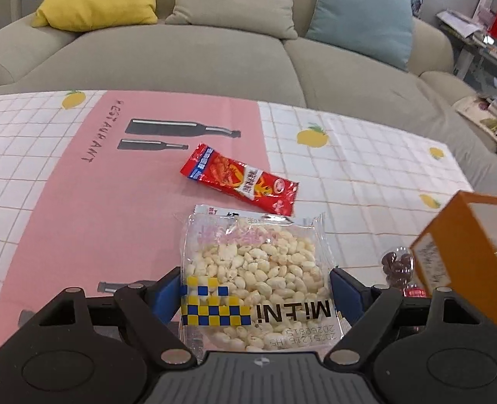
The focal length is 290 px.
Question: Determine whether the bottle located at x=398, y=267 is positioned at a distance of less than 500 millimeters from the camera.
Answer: yes

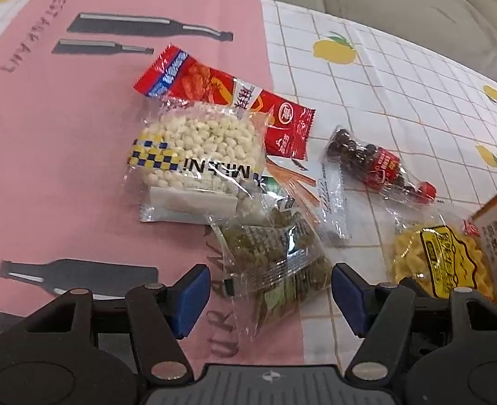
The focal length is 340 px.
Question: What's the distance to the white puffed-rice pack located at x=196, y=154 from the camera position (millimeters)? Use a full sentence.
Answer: The camera is separated from the white puffed-rice pack located at x=196, y=154 by 205 millimeters.

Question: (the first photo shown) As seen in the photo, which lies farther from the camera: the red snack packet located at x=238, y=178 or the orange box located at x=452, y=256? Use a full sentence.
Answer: Seen from the camera, of the red snack packet located at x=238, y=178 and the orange box located at x=452, y=256 the further one is the red snack packet.

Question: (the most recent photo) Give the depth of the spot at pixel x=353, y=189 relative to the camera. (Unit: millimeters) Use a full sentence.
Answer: Measured from the camera, the spot at pixel x=353, y=189 is 258 millimeters away.

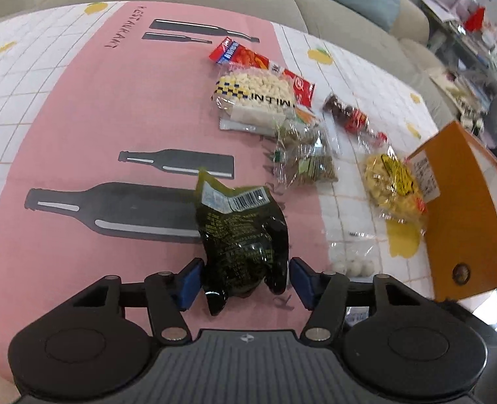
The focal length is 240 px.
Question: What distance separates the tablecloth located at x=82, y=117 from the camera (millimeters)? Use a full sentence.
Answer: From the lens, the tablecloth located at x=82, y=117 is about 185 millimeters away.

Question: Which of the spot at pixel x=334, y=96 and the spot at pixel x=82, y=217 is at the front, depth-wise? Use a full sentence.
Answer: Looking at the spot at pixel x=334, y=96 and the spot at pixel x=82, y=217, what sits nearer the lens is the spot at pixel x=82, y=217.

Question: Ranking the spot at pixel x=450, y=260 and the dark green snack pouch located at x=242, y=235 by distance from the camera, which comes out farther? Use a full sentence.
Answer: In this photo, of the spot at pixel x=450, y=260 and the dark green snack pouch located at x=242, y=235, the more distant one is the spot at pixel x=450, y=260.

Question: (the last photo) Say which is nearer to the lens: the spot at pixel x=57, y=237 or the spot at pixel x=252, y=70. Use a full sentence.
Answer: Weighing the spot at pixel x=57, y=237 against the spot at pixel x=252, y=70 for camera distance, the nearer is the spot at pixel x=57, y=237.

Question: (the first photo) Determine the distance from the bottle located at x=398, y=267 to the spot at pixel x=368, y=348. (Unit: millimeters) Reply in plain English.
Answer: Straight-line distance, the bottle located at x=398, y=267 to the spot at pixel x=368, y=348: 153 millimeters.

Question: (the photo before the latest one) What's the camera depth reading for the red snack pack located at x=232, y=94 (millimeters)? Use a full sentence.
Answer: The red snack pack located at x=232, y=94 sits 262 millimeters from the camera.

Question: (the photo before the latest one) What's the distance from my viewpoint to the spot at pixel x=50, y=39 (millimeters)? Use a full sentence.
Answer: Along the camera's viewing axis, the spot at pixel x=50, y=39 is 270 millimeters out.

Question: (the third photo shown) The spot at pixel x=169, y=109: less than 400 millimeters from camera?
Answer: yes

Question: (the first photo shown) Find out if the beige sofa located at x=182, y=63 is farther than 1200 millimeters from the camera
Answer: no

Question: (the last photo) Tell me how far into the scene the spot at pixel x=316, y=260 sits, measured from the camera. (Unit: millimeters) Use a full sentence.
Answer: As far as I can tell, the spot at pixel x=316, y=260 is 200 millimeters from the camera.

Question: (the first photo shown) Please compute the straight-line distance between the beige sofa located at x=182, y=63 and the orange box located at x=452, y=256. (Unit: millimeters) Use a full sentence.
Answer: In the real scene, the beige sofa located at x=182, y=63 and the orange box located at x=452, y=256 are separated by 628 millimeters, point to point.

